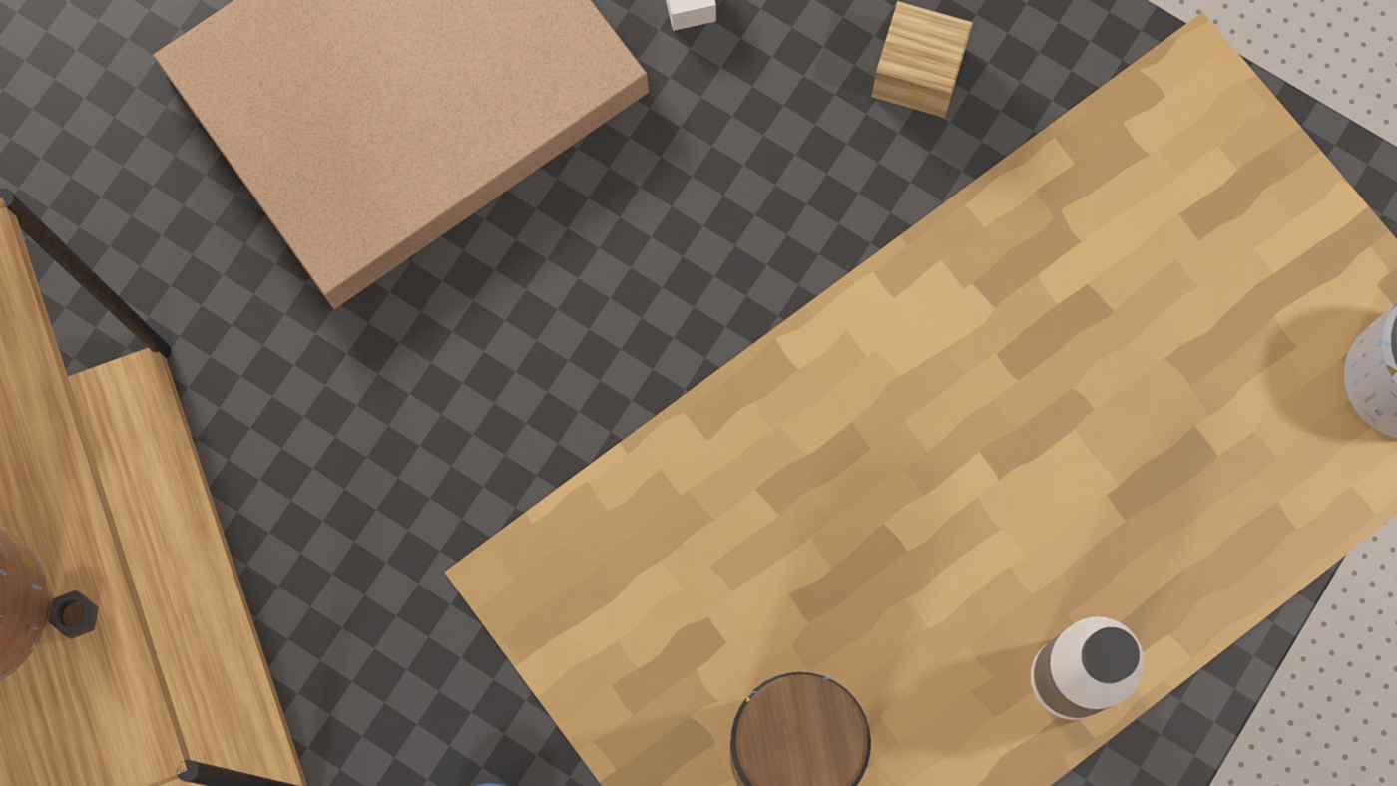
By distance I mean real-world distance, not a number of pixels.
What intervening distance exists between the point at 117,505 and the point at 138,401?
0.07 m

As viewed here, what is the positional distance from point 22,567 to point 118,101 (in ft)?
1.70

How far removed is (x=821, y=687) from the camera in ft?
4.11

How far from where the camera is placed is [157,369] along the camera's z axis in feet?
4.68

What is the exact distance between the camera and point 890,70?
4.692 ft

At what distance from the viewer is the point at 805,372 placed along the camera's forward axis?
143.9cm

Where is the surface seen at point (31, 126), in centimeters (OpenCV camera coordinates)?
(-42.8, -17.1, 147.9)

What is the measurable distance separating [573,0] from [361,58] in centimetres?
13.8

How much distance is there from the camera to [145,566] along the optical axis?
140.2cm

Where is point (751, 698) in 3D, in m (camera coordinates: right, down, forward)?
(0.029, 0.166, 1.254)

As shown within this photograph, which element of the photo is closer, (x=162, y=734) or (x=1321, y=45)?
(x=162, y=734)

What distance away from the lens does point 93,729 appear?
1.07 meters

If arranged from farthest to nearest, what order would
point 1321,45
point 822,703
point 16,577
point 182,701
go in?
point 1321,45
point 182,701
point 822,703
point 16,577

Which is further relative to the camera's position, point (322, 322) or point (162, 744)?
point (322, 322)

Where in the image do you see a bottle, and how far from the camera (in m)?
(1088,668), 1.257 m

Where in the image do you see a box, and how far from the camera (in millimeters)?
(394, 113), 1440 millimeters

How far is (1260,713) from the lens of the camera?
2.12 metres

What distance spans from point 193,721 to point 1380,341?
0.74 m

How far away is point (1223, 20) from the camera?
226.1 centimetres
